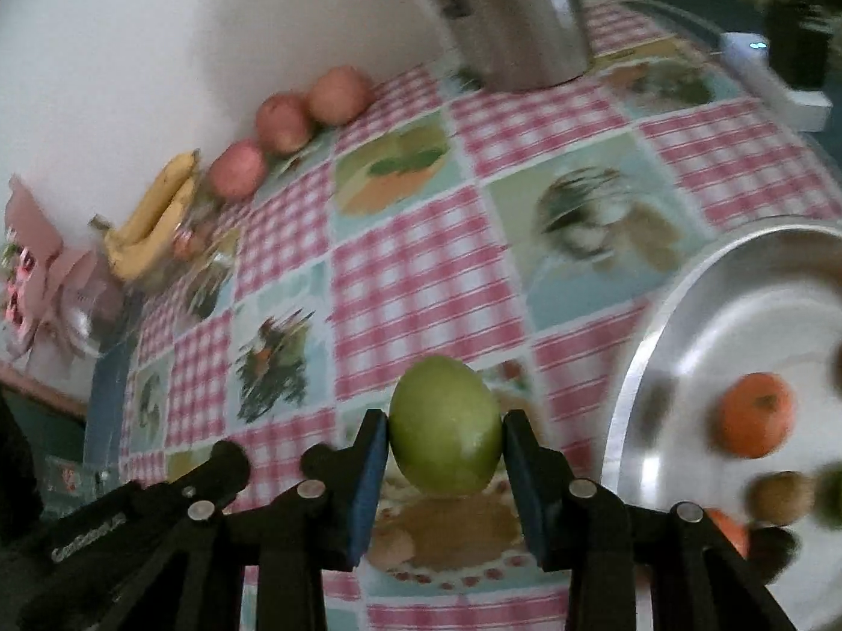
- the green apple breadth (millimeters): 35
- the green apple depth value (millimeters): 105
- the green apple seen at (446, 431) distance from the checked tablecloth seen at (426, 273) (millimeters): 139
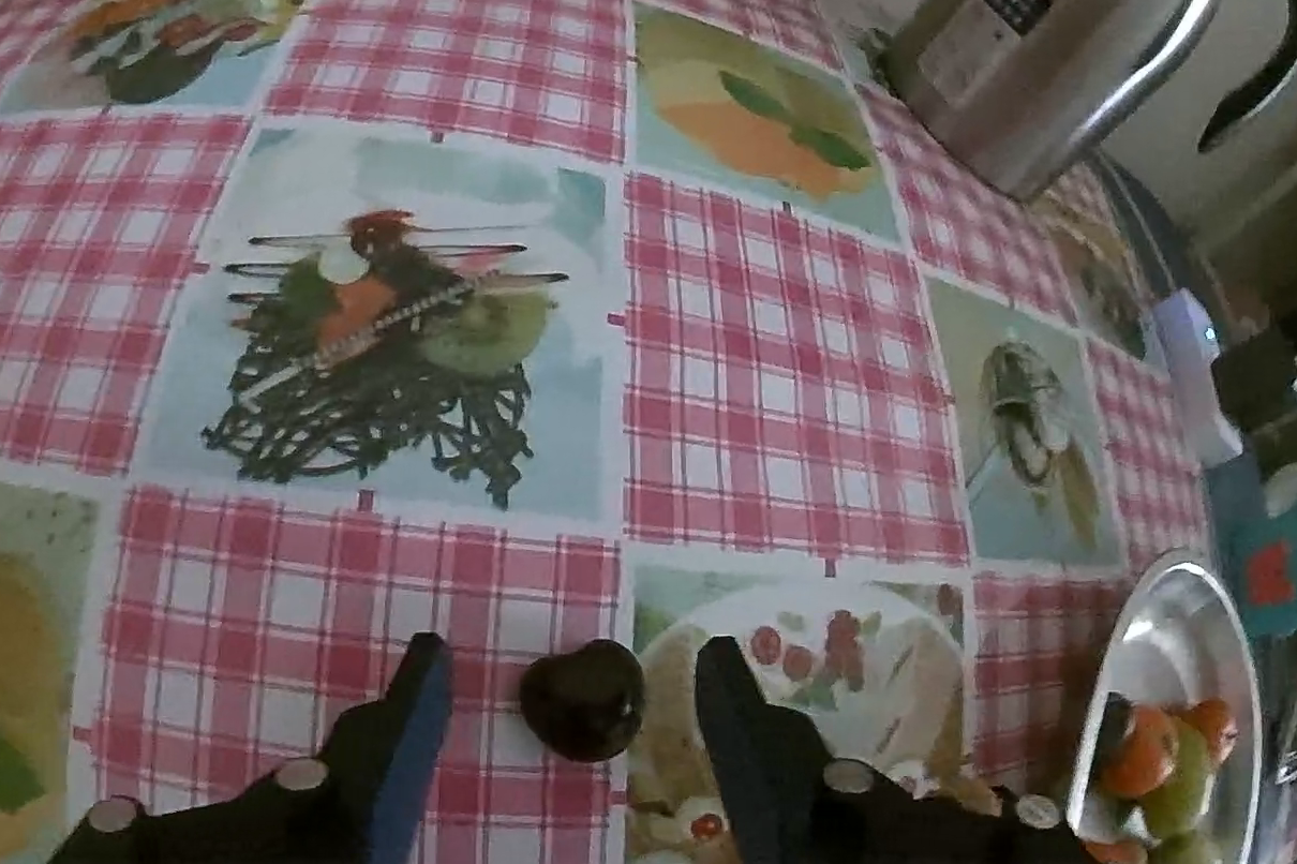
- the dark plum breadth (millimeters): 26
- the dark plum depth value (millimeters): 128
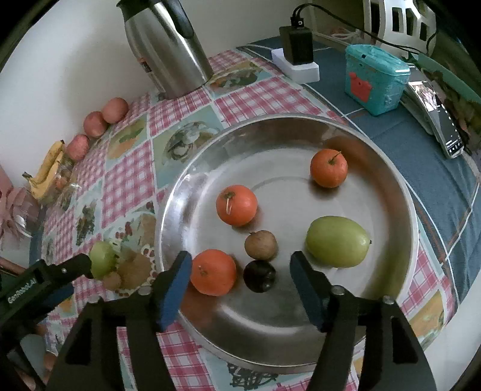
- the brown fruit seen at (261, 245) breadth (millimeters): 27
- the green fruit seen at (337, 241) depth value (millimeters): 112
